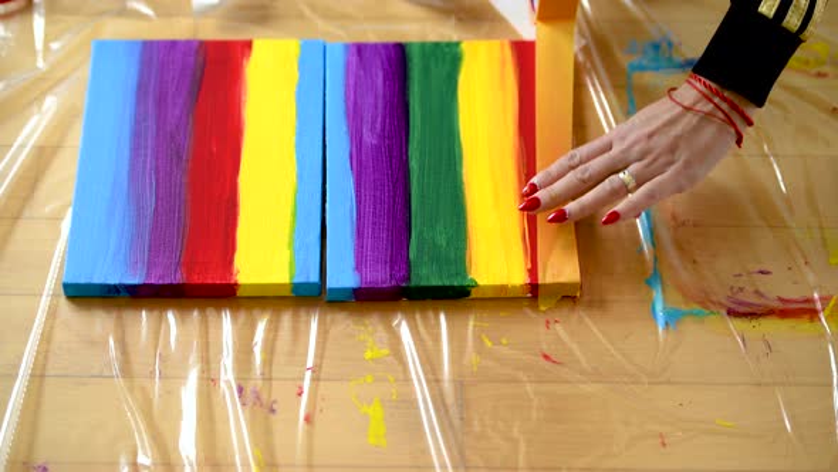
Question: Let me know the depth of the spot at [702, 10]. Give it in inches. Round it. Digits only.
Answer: 52

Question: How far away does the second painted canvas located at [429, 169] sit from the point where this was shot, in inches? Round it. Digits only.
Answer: 47

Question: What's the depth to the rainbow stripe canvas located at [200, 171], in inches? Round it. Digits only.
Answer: 47

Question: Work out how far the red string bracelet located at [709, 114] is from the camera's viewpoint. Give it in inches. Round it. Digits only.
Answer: 45

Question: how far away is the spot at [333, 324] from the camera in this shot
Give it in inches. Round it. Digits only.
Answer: 45

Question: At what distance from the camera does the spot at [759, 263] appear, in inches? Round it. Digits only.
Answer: 46

